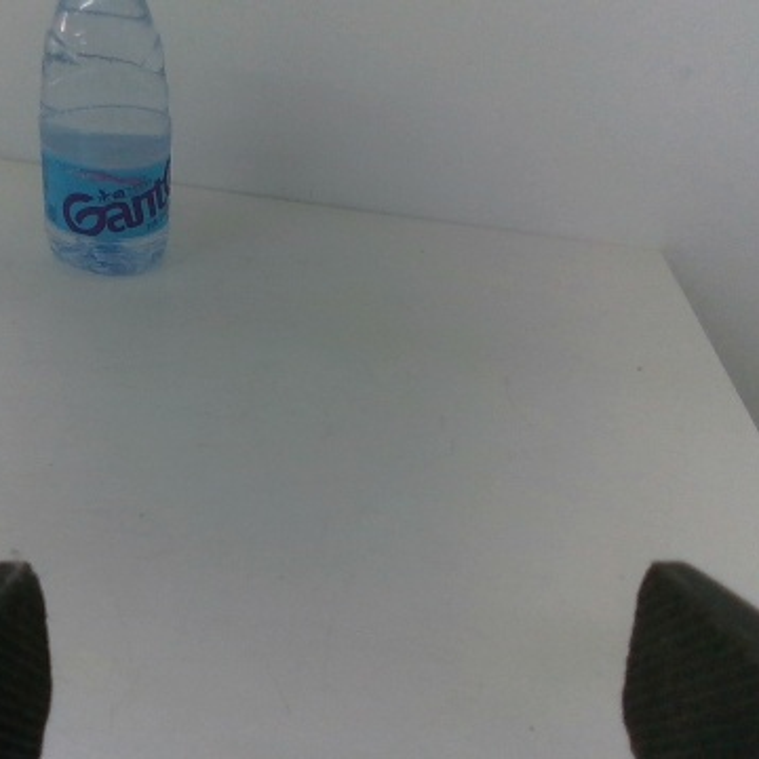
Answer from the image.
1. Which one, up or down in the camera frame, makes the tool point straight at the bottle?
up
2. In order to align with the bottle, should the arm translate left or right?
left
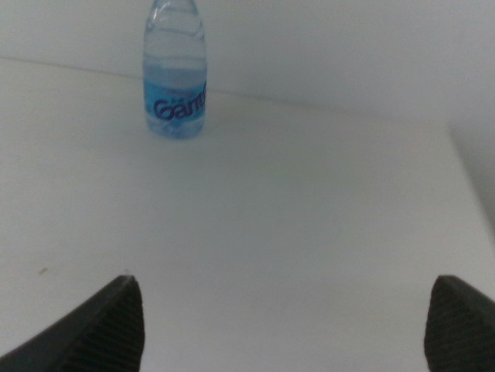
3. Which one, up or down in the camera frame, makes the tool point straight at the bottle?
up
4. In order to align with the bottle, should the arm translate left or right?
left
